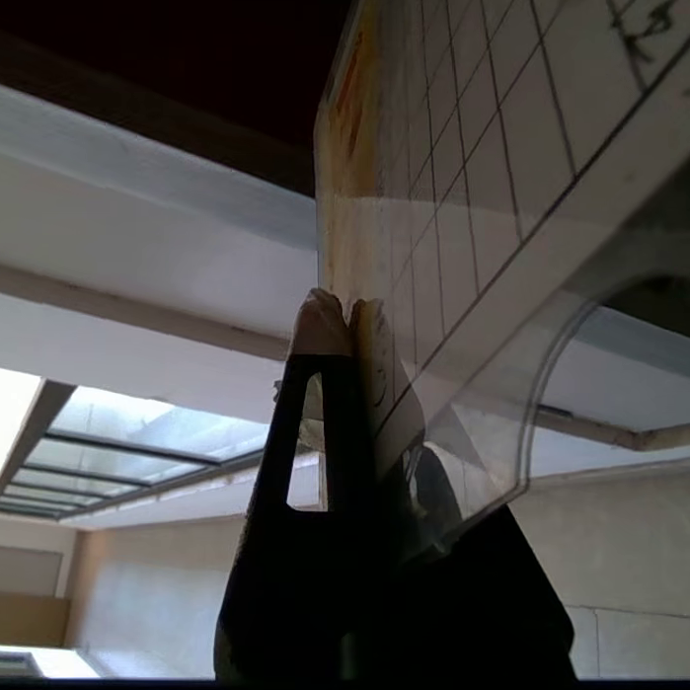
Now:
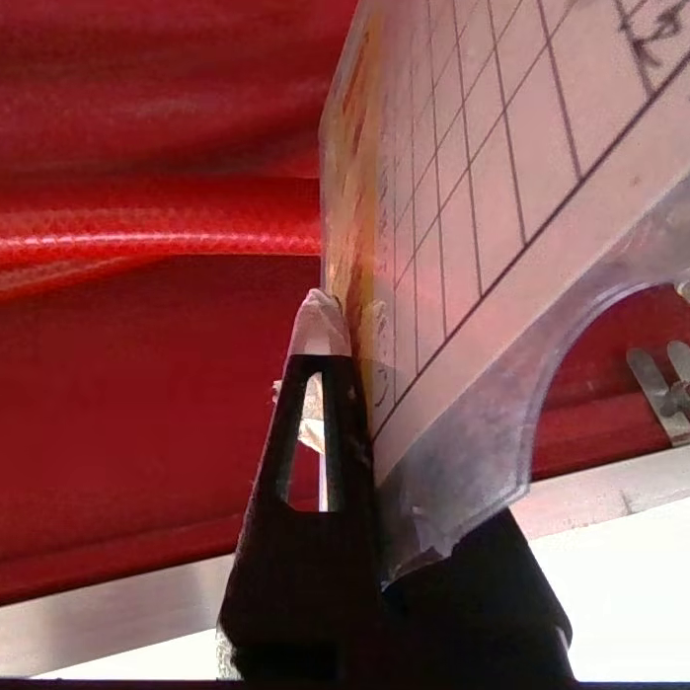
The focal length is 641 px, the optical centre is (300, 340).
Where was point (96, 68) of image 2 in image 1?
out of view
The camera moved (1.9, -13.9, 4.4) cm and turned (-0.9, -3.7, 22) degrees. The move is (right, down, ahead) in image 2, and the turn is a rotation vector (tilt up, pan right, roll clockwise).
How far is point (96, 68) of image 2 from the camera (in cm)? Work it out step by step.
In image 1: out of view, so can't triangulate
Estimated depth ≈ 17.2 cm
